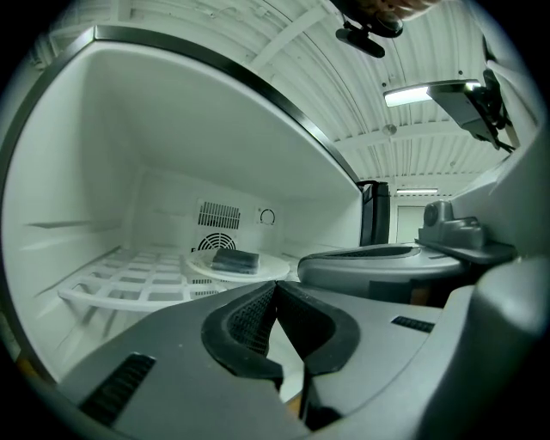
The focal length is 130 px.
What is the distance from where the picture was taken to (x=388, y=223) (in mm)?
225

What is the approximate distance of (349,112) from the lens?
81.00 inches

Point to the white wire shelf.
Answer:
(129, 284)

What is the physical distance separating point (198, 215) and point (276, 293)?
0.708 feet

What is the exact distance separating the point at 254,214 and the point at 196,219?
136 millimetres

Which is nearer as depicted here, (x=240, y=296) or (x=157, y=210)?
(x=240, y=296)

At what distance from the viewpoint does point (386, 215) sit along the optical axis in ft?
0.74

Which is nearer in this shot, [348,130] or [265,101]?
[265,101]

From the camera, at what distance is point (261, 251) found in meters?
0.34

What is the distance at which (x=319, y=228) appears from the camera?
0.30 m

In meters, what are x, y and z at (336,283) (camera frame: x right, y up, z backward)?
(0.038, -0.039, -0.073)

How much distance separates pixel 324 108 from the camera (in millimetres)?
2148

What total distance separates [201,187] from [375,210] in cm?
35.6

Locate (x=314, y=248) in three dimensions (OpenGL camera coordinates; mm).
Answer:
(91, -67, -300)

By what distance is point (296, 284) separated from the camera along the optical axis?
0.10 meters

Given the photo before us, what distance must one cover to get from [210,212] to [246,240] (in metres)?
0.11

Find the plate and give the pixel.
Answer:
(268, 270)

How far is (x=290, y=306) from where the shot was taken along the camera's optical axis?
0.08 m

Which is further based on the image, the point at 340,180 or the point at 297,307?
the point at 340,180
